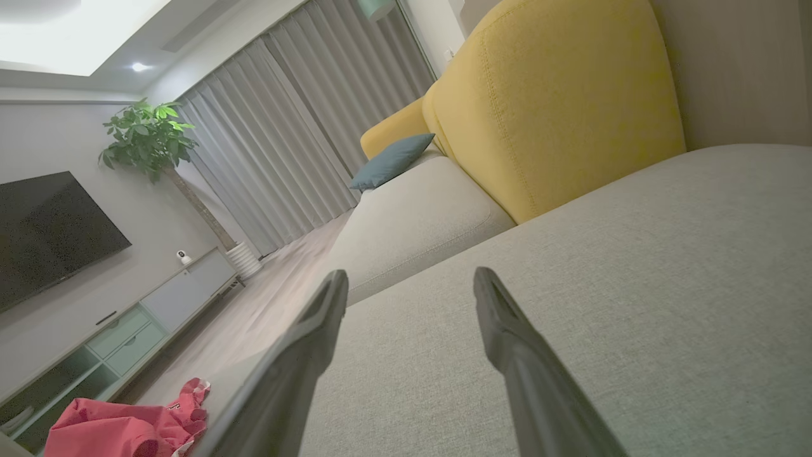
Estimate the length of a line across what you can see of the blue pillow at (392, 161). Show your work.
Real size ≈ 54.3 cm
Endpoints: (355, 189), (430, 133)
Apparent size = √((430 − 355)² + (189 − 133)²) = 94 px
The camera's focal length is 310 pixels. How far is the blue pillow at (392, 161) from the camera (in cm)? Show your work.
Depth = focal length × real size ÷ apparent size = 310 × 54.3 ÷ 94 = 179.1 cm
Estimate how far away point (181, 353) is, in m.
2.328
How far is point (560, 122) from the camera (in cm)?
51.8
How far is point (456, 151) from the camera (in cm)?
130.2
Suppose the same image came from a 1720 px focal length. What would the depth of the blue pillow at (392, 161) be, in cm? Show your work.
Depth = focal length × real size ÷ apparent size = 1720 × 54.3 ÷ 94 = 993.6 cm
